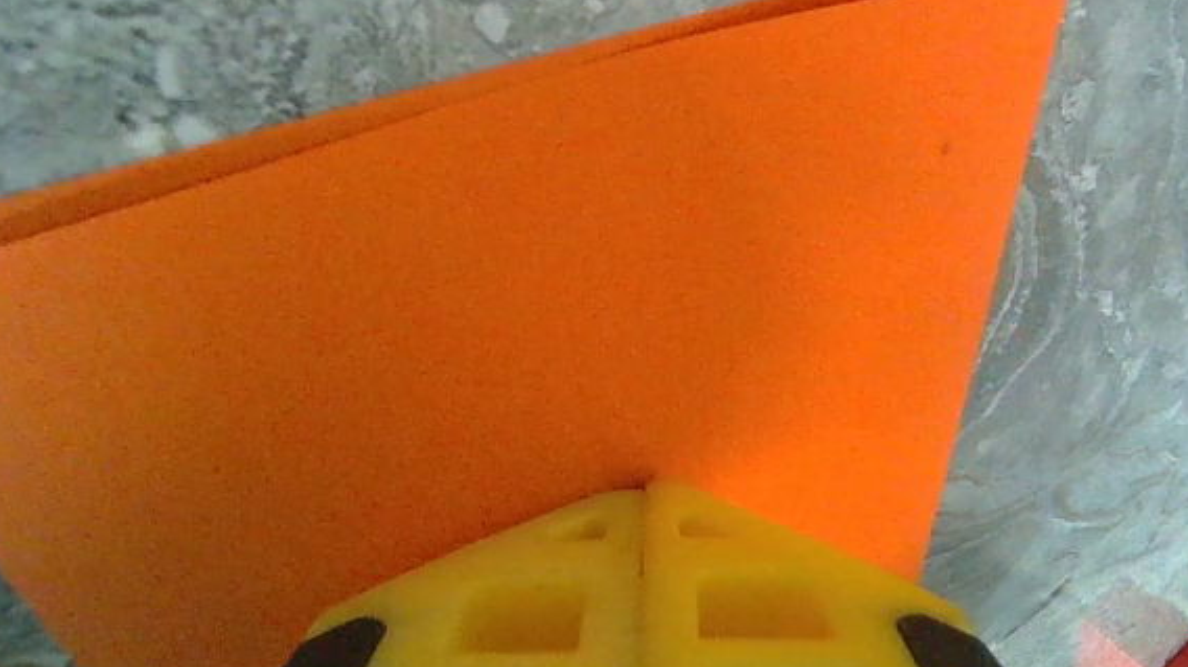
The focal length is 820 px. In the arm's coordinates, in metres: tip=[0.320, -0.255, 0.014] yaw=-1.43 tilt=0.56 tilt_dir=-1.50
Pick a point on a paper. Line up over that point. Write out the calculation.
Paper: pixel (572, 266)
Where the gripper would land: (632, 530)
Offset right in the picture ≈ -0.008 m
Offset up in the picture ≈ 0.038 m
Picture right, in the arm's axes = (cos(yaw), sin(yaw)) = (cos(-1.43), sin(-1.43)) = (0.140, -0.990)
Picture up, in the arm's axes = (-sin(yaw), cos(yaw)) = (0.990, 0.140)
Move = offset right * picture right + offset up * picture up = -0.008 * (0.140, -0.990) + 0.038 * (0.990, 0.140) = (0.036, 0.013) m
New position = tip + move = (0.320, -0.255) + (0.036, 0.013) = (0.356, -0.242) m
Length of the move = sqrt(0.036^2 + 0.013^2) = 0.038 m
Lined up to begin with (within 0.02 m)? 0.038 >= 0.02, so no
